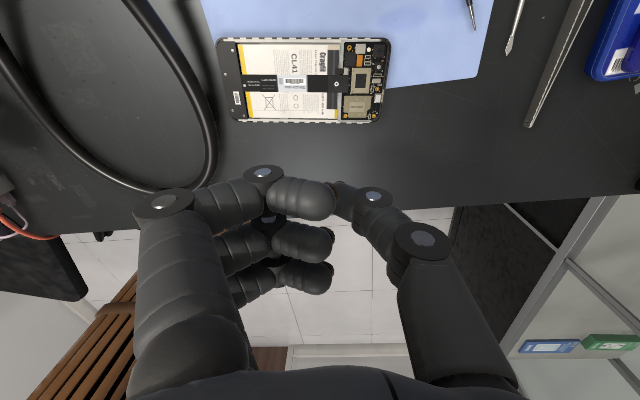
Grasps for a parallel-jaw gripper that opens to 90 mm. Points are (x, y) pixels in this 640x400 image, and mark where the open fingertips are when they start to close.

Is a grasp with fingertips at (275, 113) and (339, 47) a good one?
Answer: No

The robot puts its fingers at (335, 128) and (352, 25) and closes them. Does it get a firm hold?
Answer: Yes

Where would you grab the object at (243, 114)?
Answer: [[301, 25], [304, 128]]

